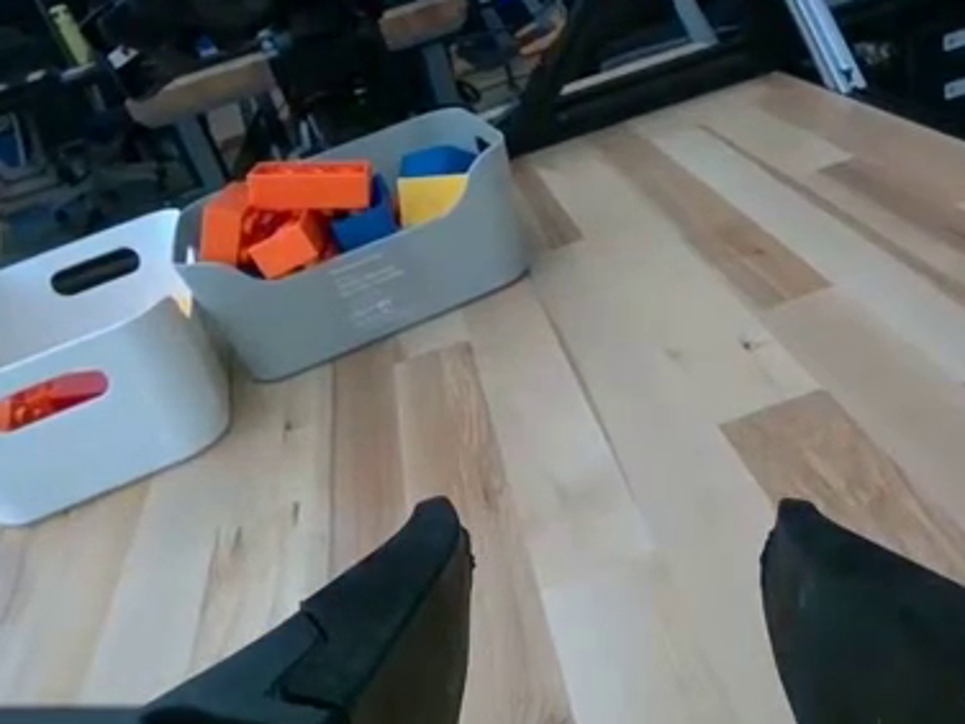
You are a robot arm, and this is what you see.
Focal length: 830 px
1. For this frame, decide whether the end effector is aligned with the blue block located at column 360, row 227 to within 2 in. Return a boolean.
false
